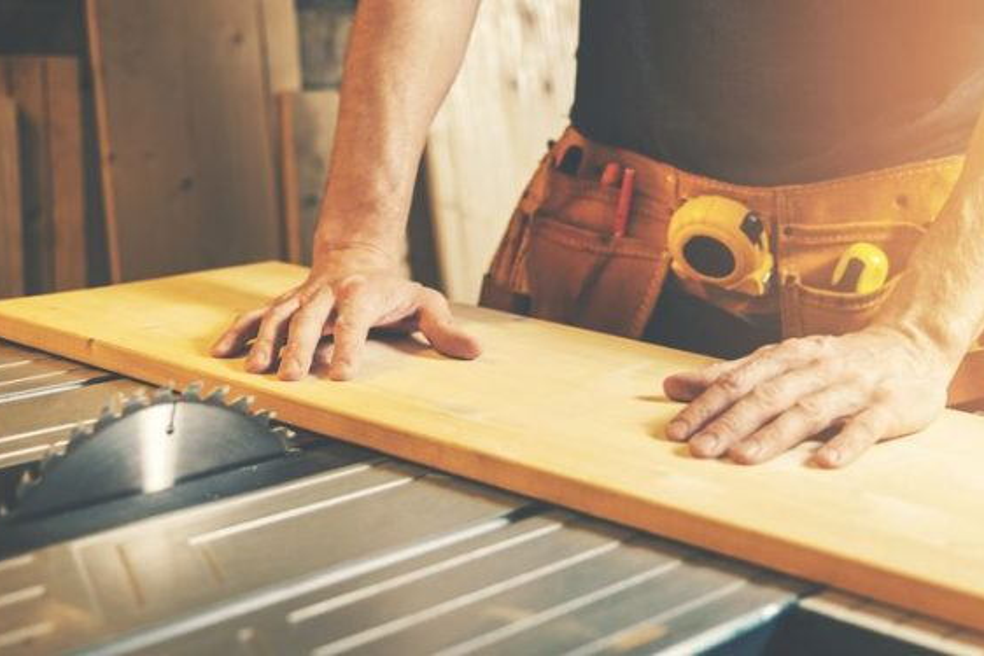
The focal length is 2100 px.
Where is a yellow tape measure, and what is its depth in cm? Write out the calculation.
Location: (720, 245)
Edges: (674, 214), (769, 279)
Size in the image = √((769 − 674)² + (279 − 214)²) = 115 px
Physical size ≈ 9.3 cm
Distance from the camera = focal length × physical size / size in the image = 2100 × 9.3 / 115 = 169.8 cm
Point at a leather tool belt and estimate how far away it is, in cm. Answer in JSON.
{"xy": [806, 254], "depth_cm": 168.9}
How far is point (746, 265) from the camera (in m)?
1.703
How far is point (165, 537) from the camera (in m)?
1.171
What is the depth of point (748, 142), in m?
1.742
